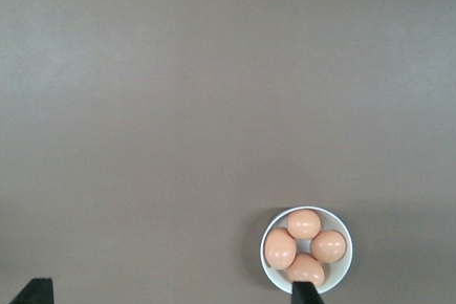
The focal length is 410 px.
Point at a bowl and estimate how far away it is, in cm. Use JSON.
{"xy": [337, 270], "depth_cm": 52.7}
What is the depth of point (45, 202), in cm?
57.4
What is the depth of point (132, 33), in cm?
55.4
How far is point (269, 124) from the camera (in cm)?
56.0
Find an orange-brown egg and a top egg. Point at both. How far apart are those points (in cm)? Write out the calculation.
Orange-brown egg: at (306, 268), depth ≈ 51.5 cm
Top egg: at (303, 223), depth ≈ 51.9 cm
Difference across the image ≈ 5.7 cm
Depth difference = 51.9 − 51.5 = 0.4 cm
Distance = √(difference across the image² + depth difference²) = √(5.7² + 0.4²) = 5.7 cm
